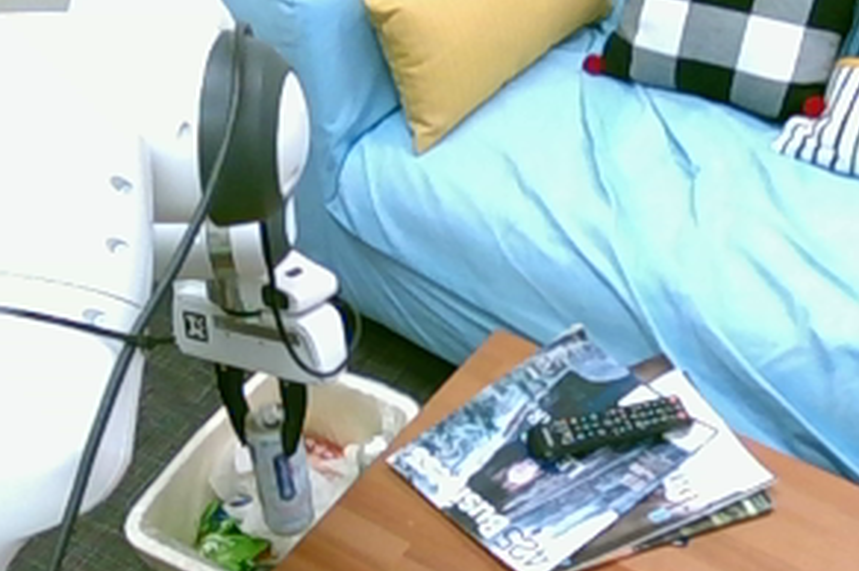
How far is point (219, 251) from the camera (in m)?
0.989
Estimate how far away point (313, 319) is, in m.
1.098
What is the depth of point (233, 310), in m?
1.128
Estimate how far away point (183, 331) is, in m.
1.197
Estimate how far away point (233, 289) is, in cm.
110.2
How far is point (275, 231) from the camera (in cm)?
99.4
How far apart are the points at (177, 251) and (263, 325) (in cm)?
16.8
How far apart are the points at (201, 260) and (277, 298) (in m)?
0.110
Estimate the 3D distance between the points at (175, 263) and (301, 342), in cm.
16.6
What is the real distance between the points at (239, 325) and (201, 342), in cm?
6.1
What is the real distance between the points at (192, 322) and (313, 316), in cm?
16.0
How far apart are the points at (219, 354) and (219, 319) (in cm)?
4.0
